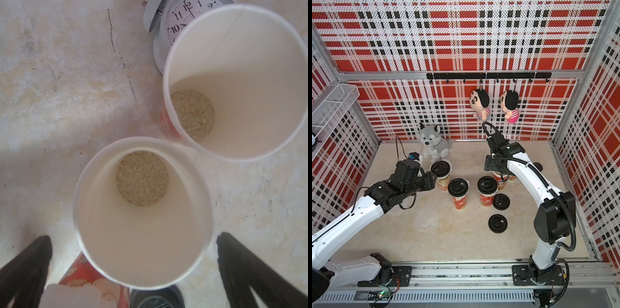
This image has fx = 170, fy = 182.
Should the jaws be shifted right to match up with the small alarm clock near column 161, row 23?
[a] No
[b] Yes
-> b
Looking down the gripper's axis, how far ahead of the tips is the small alarm clock near column 161, row 23?
[a] 9.9 centimetres
[b] 20.9 centimetres
-> b
How far vertically does the small alarm clock near column 161, row 23 sit from the gripper's forward line, in the gripper's own frame?
[a] down 12.7 centimetres
[b] up 12.7 centimetres
-> b
